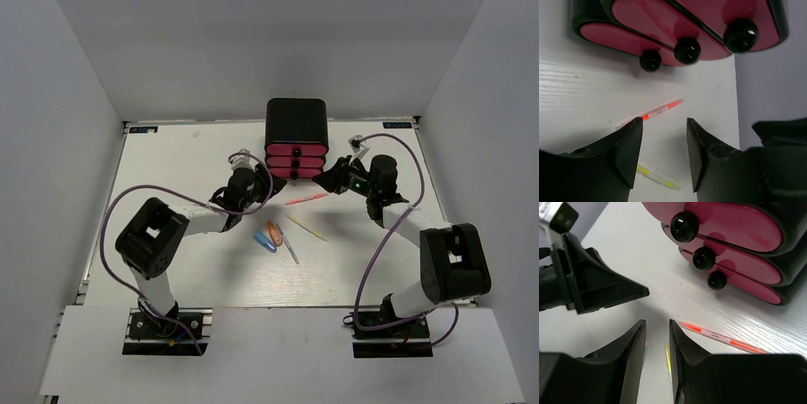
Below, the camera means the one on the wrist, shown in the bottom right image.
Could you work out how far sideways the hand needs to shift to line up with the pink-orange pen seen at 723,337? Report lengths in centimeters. Right 9.5 centimeters
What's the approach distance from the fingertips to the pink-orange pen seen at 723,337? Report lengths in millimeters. ~47 millimeters
